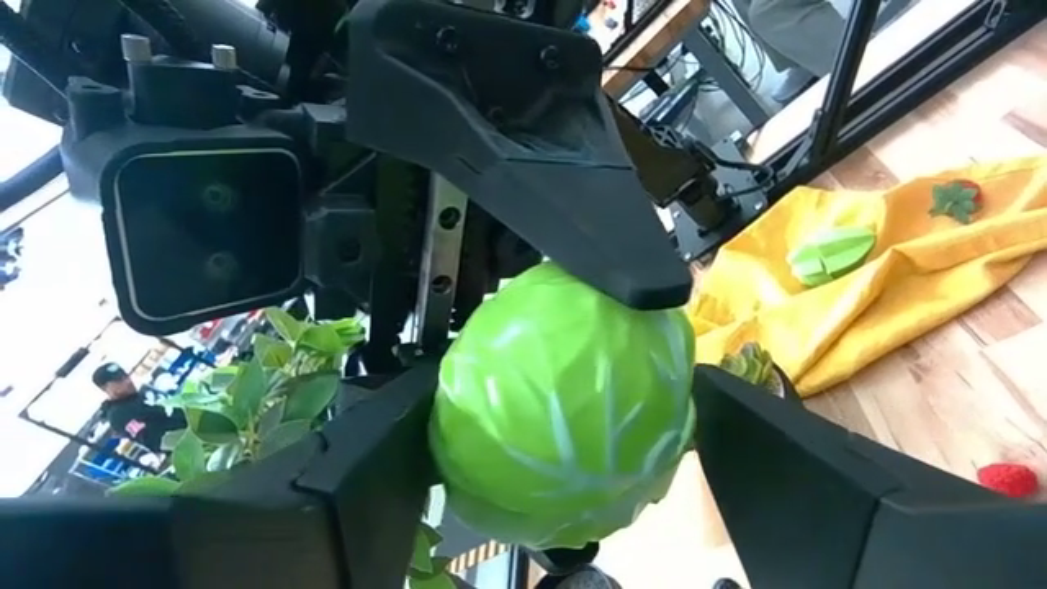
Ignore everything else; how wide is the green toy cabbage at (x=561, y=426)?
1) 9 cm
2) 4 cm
2)
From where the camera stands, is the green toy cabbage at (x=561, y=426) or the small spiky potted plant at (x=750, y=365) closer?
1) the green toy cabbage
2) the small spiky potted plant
1)
